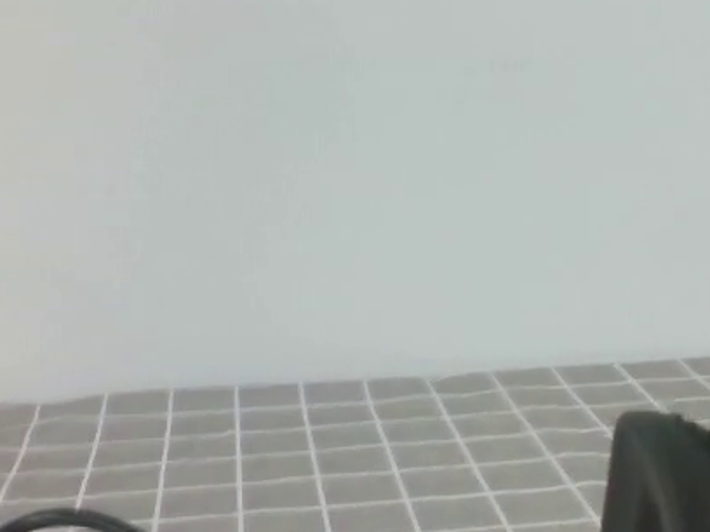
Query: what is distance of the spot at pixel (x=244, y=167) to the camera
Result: 74.1 centimeters
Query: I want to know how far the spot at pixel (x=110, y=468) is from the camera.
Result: 66.9 centimeters
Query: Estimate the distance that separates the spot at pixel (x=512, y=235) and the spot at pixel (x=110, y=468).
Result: 33.1 centimeters
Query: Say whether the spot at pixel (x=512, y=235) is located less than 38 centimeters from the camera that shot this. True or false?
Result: false
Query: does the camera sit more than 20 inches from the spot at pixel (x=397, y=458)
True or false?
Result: true
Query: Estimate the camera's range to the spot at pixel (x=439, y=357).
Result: 80.3 centimeters
